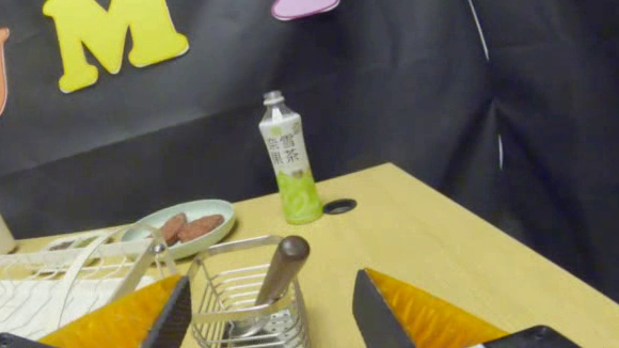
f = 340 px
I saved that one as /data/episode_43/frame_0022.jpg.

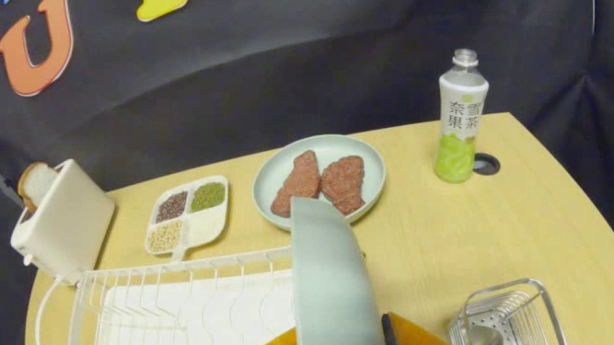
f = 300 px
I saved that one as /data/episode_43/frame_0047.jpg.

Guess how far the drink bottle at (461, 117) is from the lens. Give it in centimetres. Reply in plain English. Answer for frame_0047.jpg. It's about 31.6 centimeters away.
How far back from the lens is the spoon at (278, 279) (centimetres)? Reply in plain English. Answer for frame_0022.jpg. 15.0 centimeters from the camera.
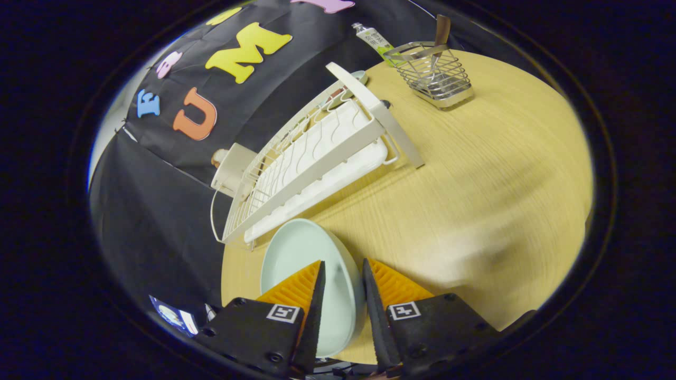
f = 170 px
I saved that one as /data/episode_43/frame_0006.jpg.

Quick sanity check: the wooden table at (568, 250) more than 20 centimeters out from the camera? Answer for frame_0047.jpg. Yes
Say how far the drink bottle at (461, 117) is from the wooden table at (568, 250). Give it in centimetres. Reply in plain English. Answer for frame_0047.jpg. It comes to 24.7 centimeters.
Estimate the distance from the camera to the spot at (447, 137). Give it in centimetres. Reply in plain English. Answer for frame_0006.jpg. Estimated at 15.6 centimeters.
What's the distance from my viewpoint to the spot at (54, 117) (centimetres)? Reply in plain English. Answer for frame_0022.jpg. About 65.2 centimeters.
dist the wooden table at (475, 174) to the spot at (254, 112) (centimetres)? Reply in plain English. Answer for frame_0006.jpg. About 83.8 centimeters, straight-line.
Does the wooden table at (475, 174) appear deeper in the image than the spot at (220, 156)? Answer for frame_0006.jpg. No
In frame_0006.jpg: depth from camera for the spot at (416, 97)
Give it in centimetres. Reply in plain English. It's roughly 22.7 centimeters from the lens.
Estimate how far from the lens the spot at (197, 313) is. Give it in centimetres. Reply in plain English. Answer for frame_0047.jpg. I'd estimate 31.7 centimeters.
